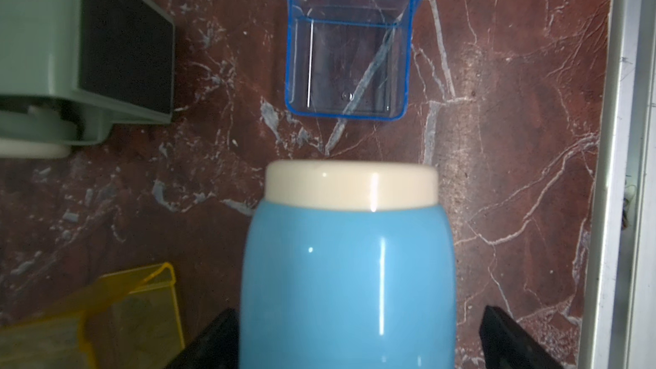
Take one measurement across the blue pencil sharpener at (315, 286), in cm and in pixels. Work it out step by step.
Physical span ~ 5.0 cm
Endpoints: (241, 286), (455, 286)
Span in pixels = 455 - 241 = 214 px
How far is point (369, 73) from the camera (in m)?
0.144
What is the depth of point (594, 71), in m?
0.148
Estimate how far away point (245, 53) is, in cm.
14.2
